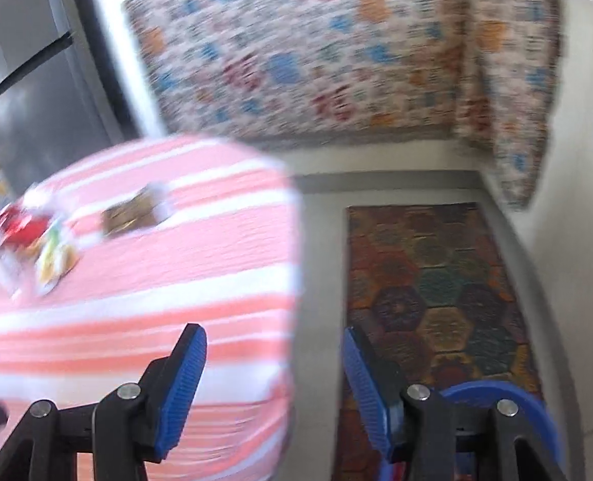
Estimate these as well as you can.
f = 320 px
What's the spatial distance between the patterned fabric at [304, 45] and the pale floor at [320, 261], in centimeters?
around 60 cm

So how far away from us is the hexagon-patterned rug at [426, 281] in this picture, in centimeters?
around 77 cm

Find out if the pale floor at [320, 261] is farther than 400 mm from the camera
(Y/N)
Y

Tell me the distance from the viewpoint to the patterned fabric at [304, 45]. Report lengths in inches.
around 28 in

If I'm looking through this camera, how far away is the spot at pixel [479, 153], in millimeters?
around 783 mm

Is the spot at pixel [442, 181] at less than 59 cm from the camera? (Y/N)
N

